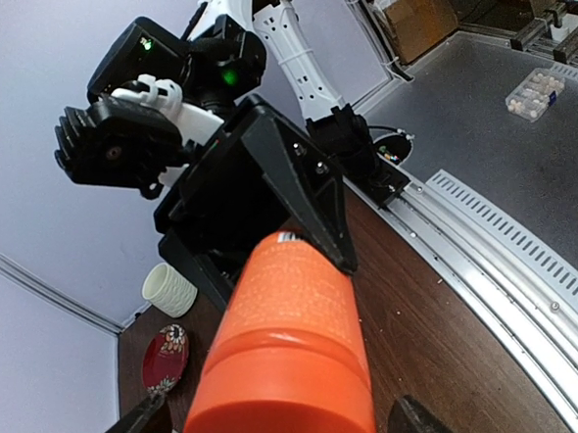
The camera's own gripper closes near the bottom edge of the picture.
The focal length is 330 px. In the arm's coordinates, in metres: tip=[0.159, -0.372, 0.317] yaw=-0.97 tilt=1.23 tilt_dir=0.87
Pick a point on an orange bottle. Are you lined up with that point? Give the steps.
Orange bottle: at (284, 397)
Where the gripper would land, going straight down: (280, 416)
Error right in the image ≈ 0.022 m
Error up in the image ≈ -0.003 m
Image right, in the arm's axes = (cos(yaw), sin(yaw)) = (cos(-0.97), sin(-0.97)) = (0.565, -0.825)
Image up, in the arm's axes = (-sin(yaw), cos(yaw)) = (0.825, 0.565)
Move = error right * image right + error up * image up = 0.022 * (0.565, -0.825) + (-0.003) * (0.825, 0.565) = (0.010, -0.020) m
New position = tip + move = (0.159, -0.372) + (0.010, -0.020) = (0.169, -0.392) m
Distance to move = sqrt(0.010^2 + (-0.020)^2) = 0.022 m
Lined up (within 0.02 m)? 0.022 >= 0.02, so no
